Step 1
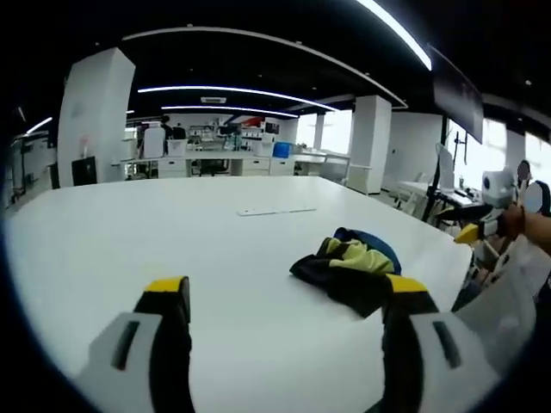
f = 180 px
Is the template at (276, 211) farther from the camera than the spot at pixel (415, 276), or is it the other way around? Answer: The template at (276, 211)
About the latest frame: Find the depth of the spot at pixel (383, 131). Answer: 408.0 cm
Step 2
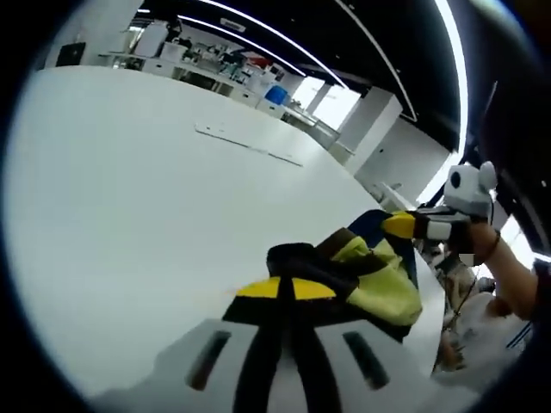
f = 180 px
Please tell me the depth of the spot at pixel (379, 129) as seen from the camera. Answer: 395.0 cm
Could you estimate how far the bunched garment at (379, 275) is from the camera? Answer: 12.8 cm
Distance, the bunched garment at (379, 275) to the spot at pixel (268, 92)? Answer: 270.8 cm
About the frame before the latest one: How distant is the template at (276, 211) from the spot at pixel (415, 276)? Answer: 48.3 cm
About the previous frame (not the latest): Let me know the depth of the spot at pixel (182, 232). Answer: 42.1 cm
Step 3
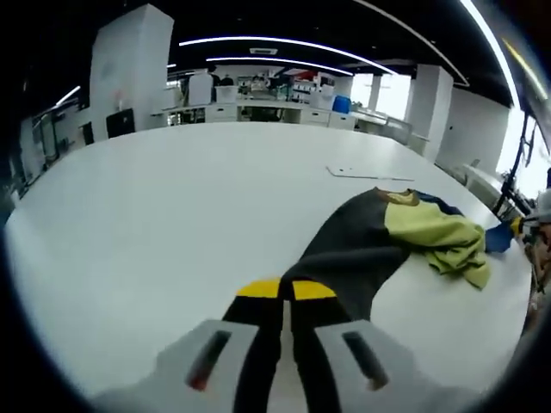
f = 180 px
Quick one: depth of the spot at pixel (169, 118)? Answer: 218.9 cm
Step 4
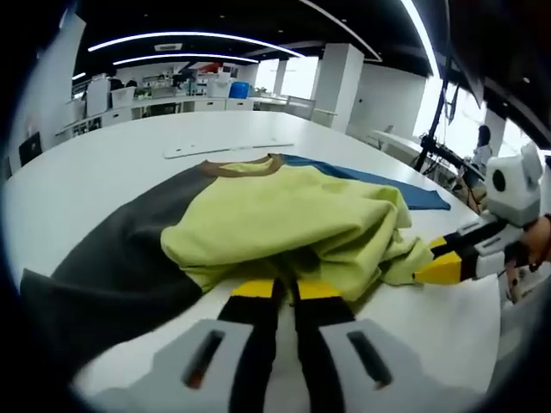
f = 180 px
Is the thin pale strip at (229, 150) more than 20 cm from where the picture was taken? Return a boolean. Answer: True
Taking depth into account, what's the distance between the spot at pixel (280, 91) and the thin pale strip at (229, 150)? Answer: 683.4 cm
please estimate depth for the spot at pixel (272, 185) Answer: 23.4 cm
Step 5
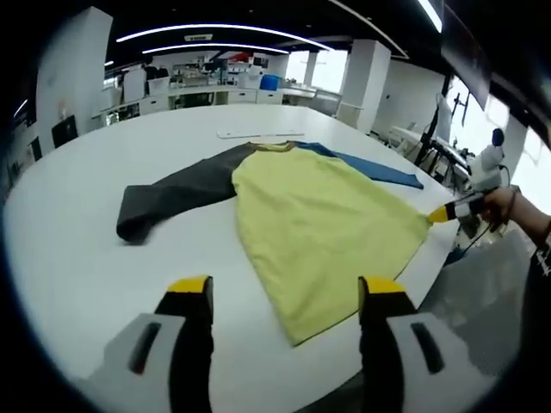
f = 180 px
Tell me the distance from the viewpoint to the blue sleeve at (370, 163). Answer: 51.3 cm
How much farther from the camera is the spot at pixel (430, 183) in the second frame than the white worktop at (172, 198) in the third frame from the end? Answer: 336.9 cm
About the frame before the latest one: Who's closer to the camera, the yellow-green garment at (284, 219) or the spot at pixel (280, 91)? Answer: The yellow-green garment at (284, 219)
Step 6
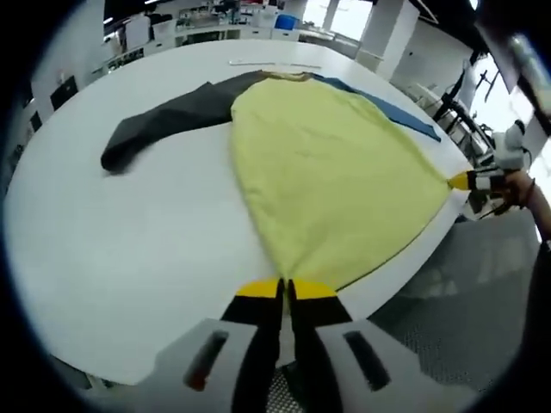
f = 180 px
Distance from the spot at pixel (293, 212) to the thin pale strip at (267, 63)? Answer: 48.4 cm
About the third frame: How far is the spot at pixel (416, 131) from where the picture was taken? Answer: 333.5 cm
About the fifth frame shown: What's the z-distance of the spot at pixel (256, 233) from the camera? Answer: 23.2 cm
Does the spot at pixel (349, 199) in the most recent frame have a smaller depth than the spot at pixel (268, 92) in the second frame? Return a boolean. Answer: True
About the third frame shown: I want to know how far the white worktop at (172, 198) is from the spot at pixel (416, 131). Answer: 493.5 cm
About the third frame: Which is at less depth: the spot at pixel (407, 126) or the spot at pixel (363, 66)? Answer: The spot at pixel (407, 126)
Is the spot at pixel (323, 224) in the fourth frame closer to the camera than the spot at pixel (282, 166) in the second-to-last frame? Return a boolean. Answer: True
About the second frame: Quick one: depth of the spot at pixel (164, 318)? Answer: 8.1 cm
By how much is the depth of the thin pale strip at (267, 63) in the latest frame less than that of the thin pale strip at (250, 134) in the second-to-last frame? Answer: 12.6 cm
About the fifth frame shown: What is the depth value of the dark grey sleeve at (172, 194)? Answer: 24.3 cm
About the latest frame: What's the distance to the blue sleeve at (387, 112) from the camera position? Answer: 36.8 cm
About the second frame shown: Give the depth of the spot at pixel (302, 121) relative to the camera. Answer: 291.3 cm
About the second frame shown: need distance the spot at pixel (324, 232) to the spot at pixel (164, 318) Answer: 24.3 cm
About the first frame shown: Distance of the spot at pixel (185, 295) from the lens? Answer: 8.2 cm
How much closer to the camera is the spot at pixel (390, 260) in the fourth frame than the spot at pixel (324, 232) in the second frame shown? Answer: 13.9 cm
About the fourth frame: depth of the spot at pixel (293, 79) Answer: 527.4 cm
